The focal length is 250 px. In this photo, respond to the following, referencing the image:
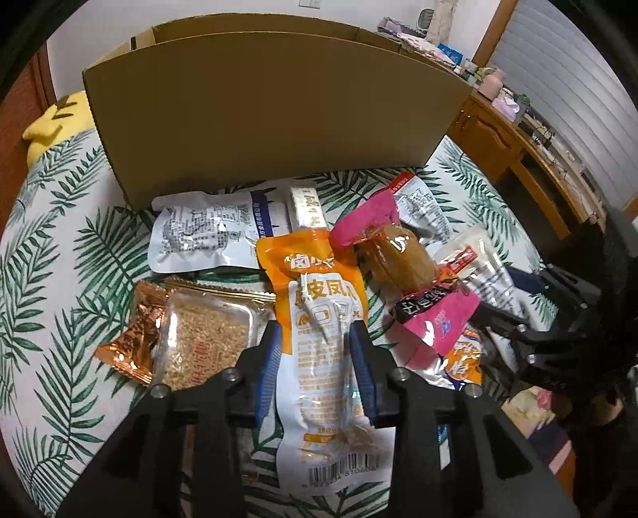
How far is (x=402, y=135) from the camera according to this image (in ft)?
0.65

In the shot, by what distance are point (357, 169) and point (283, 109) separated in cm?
11.1

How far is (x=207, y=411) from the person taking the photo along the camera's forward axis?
0.06 metres

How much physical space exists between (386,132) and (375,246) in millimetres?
112

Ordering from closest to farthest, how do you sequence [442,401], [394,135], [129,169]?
[442,401] < [129,169] < [394,135]

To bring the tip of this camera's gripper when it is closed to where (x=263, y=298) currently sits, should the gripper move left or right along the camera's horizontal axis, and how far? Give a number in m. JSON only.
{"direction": "left", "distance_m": 0.030}

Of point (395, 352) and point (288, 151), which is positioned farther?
point (288, 151)

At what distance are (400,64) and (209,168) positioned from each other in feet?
0.52

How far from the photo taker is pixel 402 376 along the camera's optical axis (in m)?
0.08

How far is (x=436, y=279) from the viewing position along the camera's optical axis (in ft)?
0.53

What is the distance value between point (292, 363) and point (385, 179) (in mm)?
191

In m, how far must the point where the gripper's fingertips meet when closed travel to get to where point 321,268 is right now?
0.04

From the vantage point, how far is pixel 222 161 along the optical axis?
157mm

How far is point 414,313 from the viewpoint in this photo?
144 millimetres

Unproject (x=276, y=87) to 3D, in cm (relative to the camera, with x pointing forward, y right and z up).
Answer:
(11.8, -2.4, 10.6)

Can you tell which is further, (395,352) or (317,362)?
(395,352)

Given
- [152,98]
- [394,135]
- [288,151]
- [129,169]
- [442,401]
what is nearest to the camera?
[442,401]

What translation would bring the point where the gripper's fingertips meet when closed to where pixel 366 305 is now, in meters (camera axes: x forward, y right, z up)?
(0.023, 0.032, 0.009)

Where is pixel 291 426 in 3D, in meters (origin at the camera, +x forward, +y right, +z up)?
(0.108, -0.013, -0.085)

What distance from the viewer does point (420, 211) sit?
7.81 inches

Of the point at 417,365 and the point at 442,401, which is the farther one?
the point at 417,365

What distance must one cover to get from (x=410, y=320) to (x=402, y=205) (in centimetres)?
10.3

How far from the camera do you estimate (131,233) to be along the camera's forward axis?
0.14m

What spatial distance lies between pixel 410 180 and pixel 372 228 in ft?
0.33

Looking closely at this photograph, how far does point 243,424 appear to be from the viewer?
62mm

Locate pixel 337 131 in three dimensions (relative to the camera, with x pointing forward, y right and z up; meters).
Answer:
(0.171, 0.016, 0.104)

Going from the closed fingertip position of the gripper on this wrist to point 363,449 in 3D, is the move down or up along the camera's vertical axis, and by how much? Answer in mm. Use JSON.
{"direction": "down", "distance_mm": 60}
